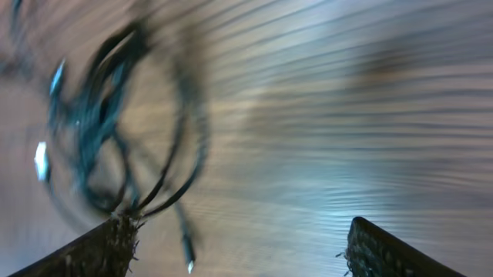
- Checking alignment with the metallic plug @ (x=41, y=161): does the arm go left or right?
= left
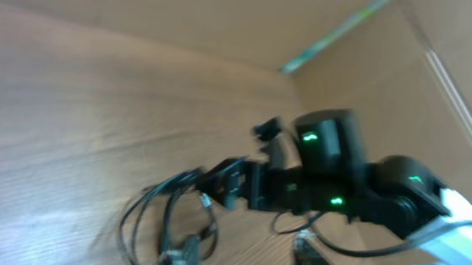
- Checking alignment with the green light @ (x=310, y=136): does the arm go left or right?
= right
